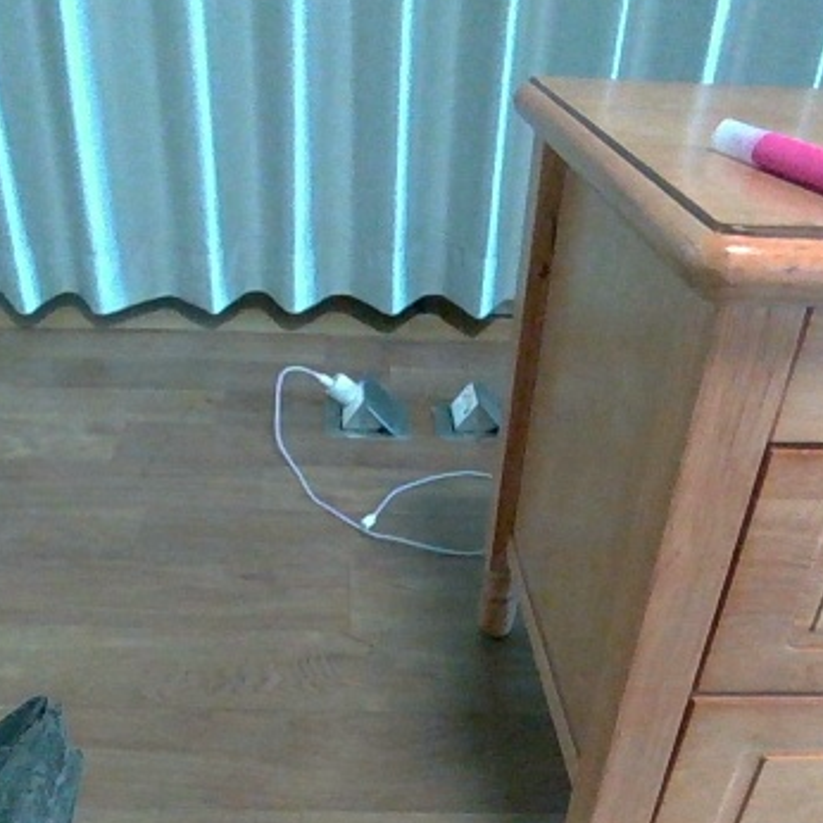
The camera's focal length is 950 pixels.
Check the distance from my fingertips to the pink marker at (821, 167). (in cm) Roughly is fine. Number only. 41
